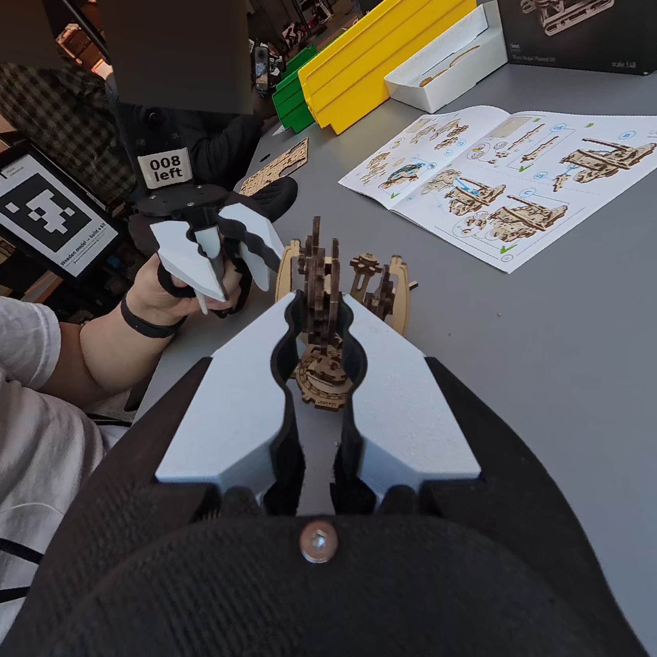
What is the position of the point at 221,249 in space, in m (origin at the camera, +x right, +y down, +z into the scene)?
(-0.094, -0.070, 0.274)

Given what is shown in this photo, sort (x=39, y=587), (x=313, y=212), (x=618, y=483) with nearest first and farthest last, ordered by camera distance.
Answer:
(x=39, y=587) < (x=618, y=483) < (x=313, y=212)

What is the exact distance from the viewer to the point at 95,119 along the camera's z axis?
1.361m

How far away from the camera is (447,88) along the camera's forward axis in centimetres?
37.8

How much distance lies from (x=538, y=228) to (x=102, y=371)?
0.494m

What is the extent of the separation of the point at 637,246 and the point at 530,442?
115 mm

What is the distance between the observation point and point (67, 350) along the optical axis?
40.2cm

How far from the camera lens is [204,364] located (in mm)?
92

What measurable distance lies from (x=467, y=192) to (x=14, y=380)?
0.483 m

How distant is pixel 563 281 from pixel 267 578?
189 millimetres

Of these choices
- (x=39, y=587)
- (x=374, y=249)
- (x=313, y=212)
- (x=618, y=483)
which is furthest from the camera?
(x=313, y=212)

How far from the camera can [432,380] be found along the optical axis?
0.286ft

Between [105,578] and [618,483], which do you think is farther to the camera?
[618,483]

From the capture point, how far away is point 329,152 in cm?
53.0

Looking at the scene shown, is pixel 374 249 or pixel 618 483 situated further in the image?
pixel 374 249

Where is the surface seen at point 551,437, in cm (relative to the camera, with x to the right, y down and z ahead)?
(9.0, 4.4, 13.0)

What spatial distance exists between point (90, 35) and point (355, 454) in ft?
6.745

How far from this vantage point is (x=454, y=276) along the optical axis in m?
0.210

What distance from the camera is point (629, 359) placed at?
131mm

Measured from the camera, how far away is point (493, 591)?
4.6 centimetres

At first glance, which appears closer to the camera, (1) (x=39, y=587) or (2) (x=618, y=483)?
(1) (x=39, y=587)

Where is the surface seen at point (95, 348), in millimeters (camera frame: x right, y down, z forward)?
(-300, 26, 405)

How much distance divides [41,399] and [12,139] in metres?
0.988
